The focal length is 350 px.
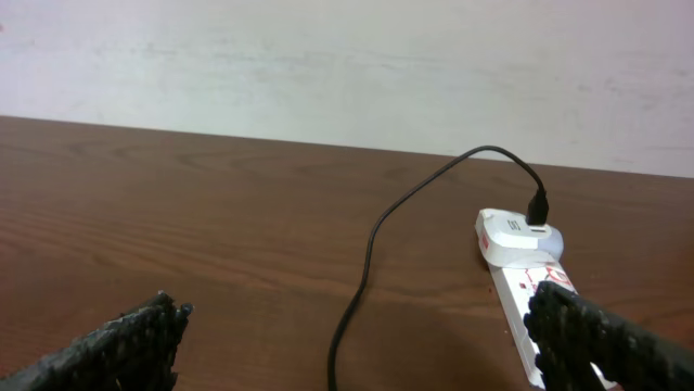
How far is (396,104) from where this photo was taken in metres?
0.579

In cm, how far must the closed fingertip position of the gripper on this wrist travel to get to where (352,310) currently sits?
22.4

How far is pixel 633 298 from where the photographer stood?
332 mm

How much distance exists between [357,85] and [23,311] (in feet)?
1.593

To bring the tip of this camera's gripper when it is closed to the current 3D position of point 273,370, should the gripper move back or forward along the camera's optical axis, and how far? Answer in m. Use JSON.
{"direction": "forward", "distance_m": 0.162}

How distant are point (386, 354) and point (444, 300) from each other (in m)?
0.081

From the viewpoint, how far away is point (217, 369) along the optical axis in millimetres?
256

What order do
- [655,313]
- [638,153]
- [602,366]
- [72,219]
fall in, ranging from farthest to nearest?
[638,153] → [72,219] → [655,313] → [602,366]

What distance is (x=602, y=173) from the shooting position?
22.09 inches

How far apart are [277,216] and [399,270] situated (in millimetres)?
164

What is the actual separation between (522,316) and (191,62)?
23.36 inches

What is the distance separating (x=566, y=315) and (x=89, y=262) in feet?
1.344

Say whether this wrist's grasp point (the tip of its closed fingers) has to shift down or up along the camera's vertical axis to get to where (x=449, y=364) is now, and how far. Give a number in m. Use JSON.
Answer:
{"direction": "down", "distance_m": 0.095}

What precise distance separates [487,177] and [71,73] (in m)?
0.741

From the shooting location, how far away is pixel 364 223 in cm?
42.1

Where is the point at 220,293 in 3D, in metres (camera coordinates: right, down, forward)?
(-0.112, 0.091, 0.319)

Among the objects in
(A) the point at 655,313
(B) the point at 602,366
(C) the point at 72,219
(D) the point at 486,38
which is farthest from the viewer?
(D) the point at 486,38

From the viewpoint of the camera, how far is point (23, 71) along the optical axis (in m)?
0.638

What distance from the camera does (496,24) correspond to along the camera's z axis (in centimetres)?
50.6

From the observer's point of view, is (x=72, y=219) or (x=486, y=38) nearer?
(x=72, y=219)

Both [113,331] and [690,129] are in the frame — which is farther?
[690,129]

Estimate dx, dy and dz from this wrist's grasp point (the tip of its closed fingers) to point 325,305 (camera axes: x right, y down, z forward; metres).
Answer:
(-0.016, 0.064, 0.217)

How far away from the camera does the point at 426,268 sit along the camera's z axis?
14.05 inches

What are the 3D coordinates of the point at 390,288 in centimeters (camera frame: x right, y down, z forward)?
(4.5, 8.9, 33.3)

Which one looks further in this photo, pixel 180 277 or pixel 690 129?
pixel 690 129

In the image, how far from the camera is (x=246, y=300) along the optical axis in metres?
0.314

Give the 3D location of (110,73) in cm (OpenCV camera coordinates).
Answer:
(-41.3, -21.3, 61.6)
